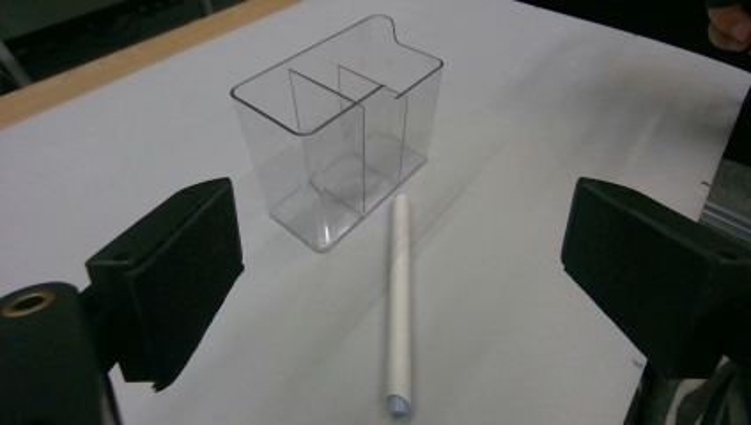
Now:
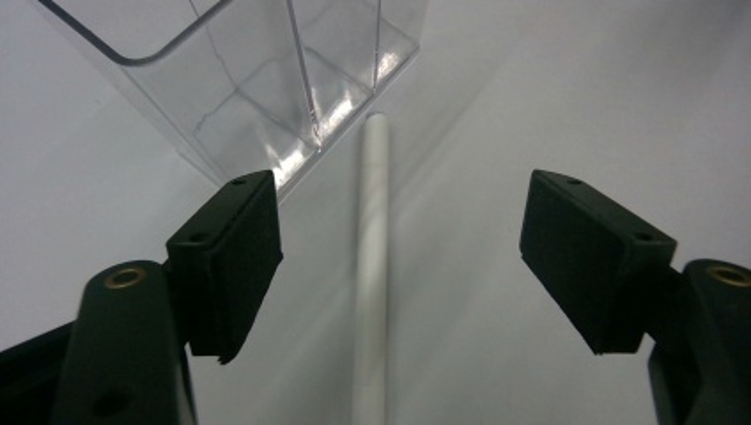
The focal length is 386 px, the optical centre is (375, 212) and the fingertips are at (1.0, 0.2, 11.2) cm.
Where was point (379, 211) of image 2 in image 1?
[405, 249]
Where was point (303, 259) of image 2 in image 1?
[351, 282]
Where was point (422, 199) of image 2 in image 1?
[433, 246]
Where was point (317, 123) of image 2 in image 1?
[364, 199]
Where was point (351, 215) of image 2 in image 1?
[385, 255]
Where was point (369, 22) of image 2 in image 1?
[395, 145]
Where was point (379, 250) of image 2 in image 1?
[405, 273]
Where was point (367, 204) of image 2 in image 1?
[396, 244]
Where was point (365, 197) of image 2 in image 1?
[395, 240]
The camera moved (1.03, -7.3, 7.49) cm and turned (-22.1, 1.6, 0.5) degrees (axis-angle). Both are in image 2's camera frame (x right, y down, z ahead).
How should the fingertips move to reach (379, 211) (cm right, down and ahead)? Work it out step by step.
Match in image 1: (405, 249)
Lens distortion: small
Corrected for the turn = (405, 249) rotated by (22.1, -1.6, -0.5) degrees = (395, 97)
Shift in y = 97 - 211 = -114 px
Pixels from centre = 97 - 212 = -115 px
Depth = (focal length * move down - pixels from centre * move ahead) / shift = (386 * (-7.3) - (-115) * 7.49) / (-114) = (-2817.8 - (-861.35)) / (-114) = -1956.45 / (-114) = 17.2 cm
Right of the camera = (x - centre x) * depth / focal length = (379 - 375) * 17.2 / 386 = 0.2 cm
Down from the camera = (y - centre y) * depth / focal length = (211 - 212) * 17.2 / 386 = 0.0 cm
Offset = (right, down, depth) - fingertips = (0.2, 0.0, 17.2) - (1.0, 0.2, 11.2) = (-0.8, -0.2, 6.0) cm
Between the fingers? no
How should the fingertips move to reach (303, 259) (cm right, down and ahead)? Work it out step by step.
Match in image 1: (351, 282)
Lens distortion: small
Corrected for the turn = (351, 282) rotated by (22.1, -1.6, -0.5) degrees = (340, 131)
Shift in y = 131 - 259 = -128 px
Pixels from centre = 131 - 212 = -81 px
Depth = (focal length * move down - pixels from centre * move ahead) / shift = (386 * (-7.3) - (-81) * 7.49) / (-128) = (-2817.8 - (-606.69)) / (-128) = -2211.11 / (-128) = 17.3 cm
Right of the camera = (x - centre x) * depth / focal length = (303 - 375) * 17.3 / 386 = -3.2 cm
Down from the camera = (y - centre y) * depth / focal length = (259 - 212) * 17.3 / 386 = 2.1 cm
Offset = (right, down, depth) - fingertips = (-3.2, 2.1, 17.3) - (1.0, 0.2, 11.2) = (-4.2, 1.9, 6.1) cm
Between the fingers? no
